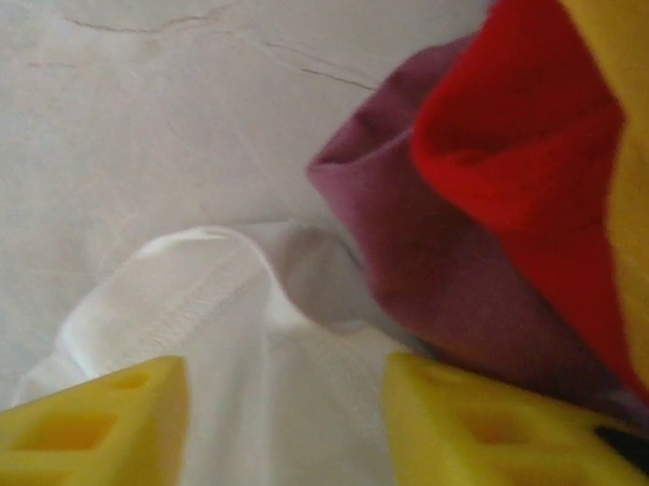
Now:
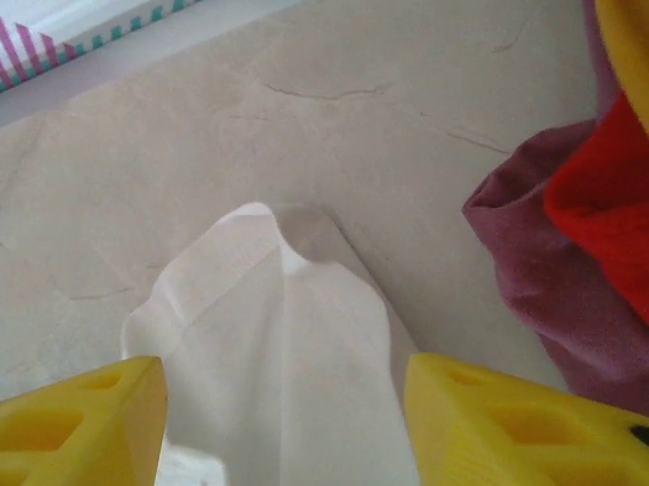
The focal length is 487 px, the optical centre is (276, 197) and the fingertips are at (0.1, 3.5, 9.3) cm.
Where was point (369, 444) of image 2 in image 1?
out of view
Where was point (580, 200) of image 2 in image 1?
[461, 140]
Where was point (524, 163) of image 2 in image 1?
[395, 100]
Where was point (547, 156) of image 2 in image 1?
[424, 86]
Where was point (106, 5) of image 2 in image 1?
out of view
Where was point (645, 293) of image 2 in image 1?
[562, 275]
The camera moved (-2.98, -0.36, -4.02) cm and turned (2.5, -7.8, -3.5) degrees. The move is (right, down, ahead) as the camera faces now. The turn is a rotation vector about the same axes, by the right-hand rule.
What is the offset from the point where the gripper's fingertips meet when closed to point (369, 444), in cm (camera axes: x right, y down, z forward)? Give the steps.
Match in image 1: out of view, so can't triangulate
Depth by eye: about 14.5 cm
Right of the camera = (x - centre x) * depth / focal length = (369 - 276) * 14.5 / 487 = 2.8 cm
Down from the camera = (y - centre y) * depth / focal length = (444 - 197) * 14.5 / 487 = 7.4 cm
Offset = (right, down, depth) - fingertips = (2.8, 7.4, 14.5) - (0.1, 3.5, 9.3) = (2.7, 3.9, 5.2) cm
Between the fingers? no
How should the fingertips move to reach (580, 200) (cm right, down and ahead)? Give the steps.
Match in image 1: (461, 140)
Lens distortion: small
With the camera's turn undone = (461, 140) rotated by (-2.5, 7.8, 3.5) degrees = (543, 173)
Disparity in x = 543 - 580 = -37 px
Pixels from centre = 543 - 276 = 267 px
Depth = (focal length * move right - pixels from centre * move ahead) / disparity = (487 * (-2.98) - 267 * (-4.02)) / (-37) = (-1451.26 - (-1073.34)) / (-37) = -377.92 / (-37) = 10.2 cm
Right of the camera = (x - centre x) * depth / focal length = (580 - 276) * 10.2 / 487 = 6.4 cm
Down from the camera = (y - centre y) * depth / focal length = (200 - 197) * 10.2 / 487 = 0.1 cm
Offset = (right, down, depth) - fingertips = (6.4, 0.1, 10.2) - (0.1, 3.5, 9.3) = (6.3, -3.4, 0.9) cm
Between the fingers? no
